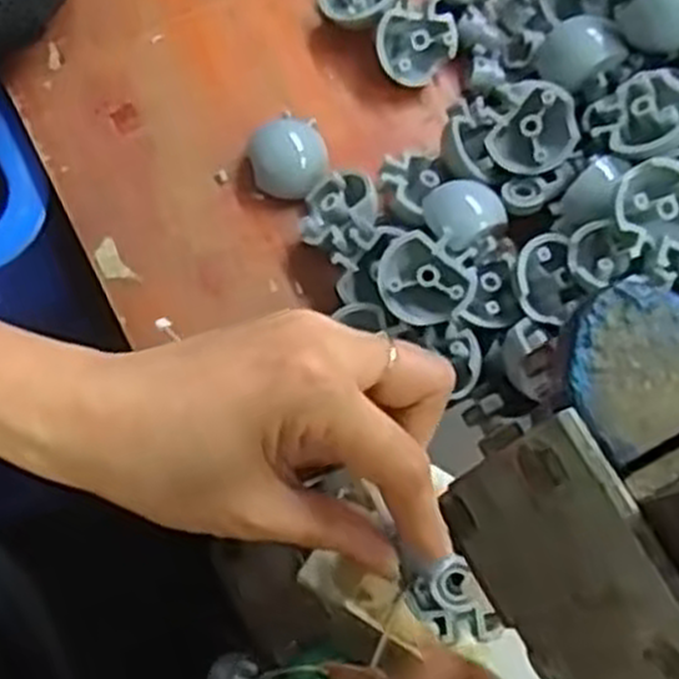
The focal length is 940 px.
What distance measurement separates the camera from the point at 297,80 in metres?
0.443

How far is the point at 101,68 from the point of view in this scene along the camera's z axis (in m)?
0.431

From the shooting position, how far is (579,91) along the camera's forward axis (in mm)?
411

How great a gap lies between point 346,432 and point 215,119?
21.3cm

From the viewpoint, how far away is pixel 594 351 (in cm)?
16.0

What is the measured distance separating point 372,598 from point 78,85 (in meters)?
0.268

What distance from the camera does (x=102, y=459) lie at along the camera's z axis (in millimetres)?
274

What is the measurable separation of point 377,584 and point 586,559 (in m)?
0.153

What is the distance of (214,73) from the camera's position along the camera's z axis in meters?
0.437

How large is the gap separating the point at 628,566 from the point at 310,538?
0.476ft

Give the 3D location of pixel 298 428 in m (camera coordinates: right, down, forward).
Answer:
(-0.012, 0.026, 0.267)

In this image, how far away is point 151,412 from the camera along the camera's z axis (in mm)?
271

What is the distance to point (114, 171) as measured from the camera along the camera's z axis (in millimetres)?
417

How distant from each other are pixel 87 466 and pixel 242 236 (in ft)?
0.532

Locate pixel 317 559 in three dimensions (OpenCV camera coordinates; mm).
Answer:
(-9, 77, 328)

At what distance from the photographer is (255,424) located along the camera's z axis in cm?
26.5

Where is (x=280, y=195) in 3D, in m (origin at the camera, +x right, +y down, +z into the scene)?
(-0.027, -0.063, 0.413)
